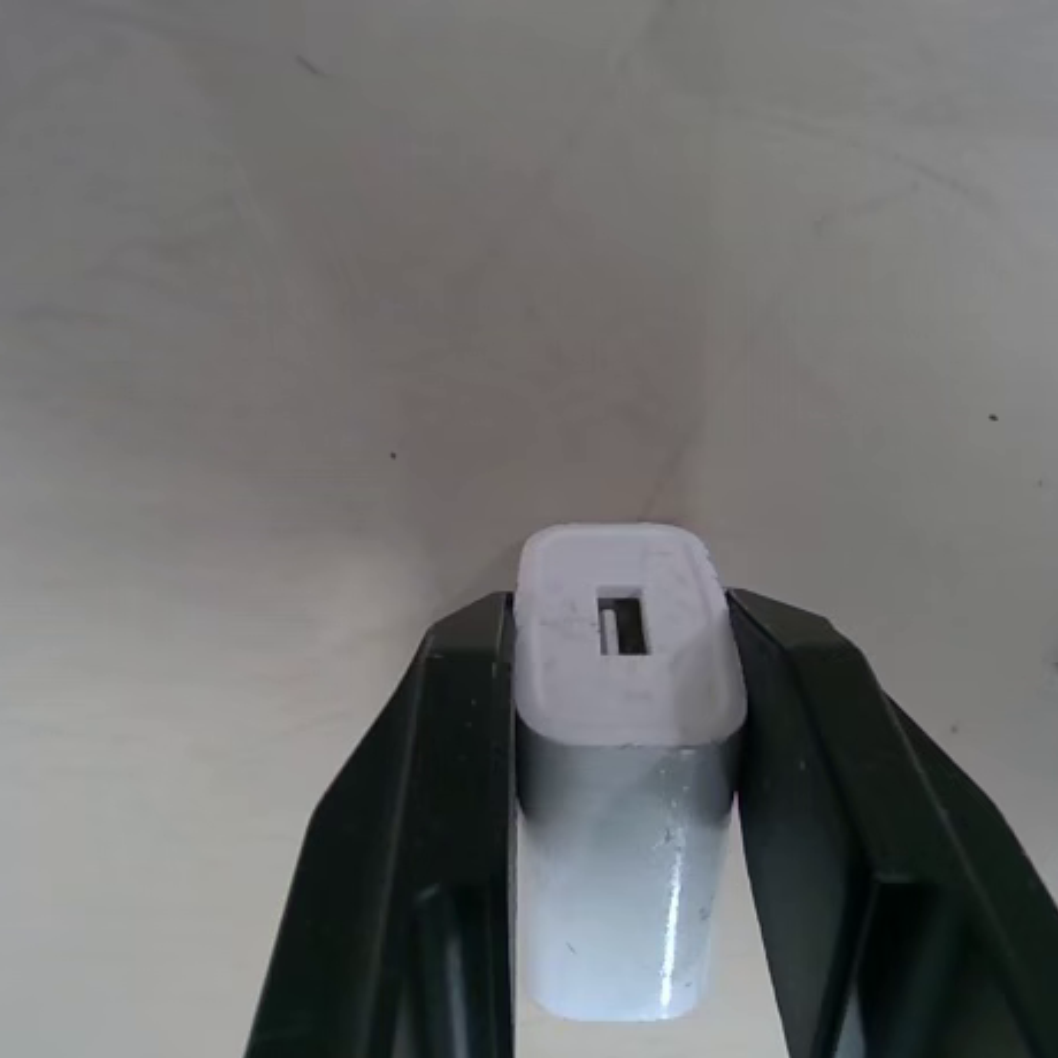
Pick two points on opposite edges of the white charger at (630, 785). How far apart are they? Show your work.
Real size ≈ 5.7 cm
Edge pixels: (630, 525), (630, 1020)
Apparent size = 1020 − 525 = 495 px
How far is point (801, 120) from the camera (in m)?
0.085
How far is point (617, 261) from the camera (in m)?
0.091
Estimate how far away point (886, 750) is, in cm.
7.2
